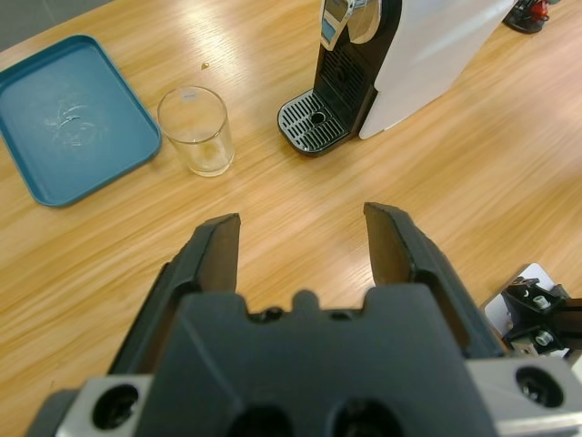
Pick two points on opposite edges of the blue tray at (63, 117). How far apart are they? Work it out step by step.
Physical size ≈ 17.4 cm
Opposite edges: (10, 152), (129, 86)
Apparent size = sqrt((129 - 10)^2 + (152 - 86)^2) = 136 px
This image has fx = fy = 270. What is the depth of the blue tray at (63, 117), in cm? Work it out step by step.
Depth = focal length * physical size / apparent size = 270 * 17.4 / 136 = 34.5 cm
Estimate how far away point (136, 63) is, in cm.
38.9
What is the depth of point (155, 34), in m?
0.404
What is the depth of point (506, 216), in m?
0.379
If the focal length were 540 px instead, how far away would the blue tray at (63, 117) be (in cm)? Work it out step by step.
Depth = focal length * physical size / apparent size = 540 * 17.4 / 136 = 69.1 cm
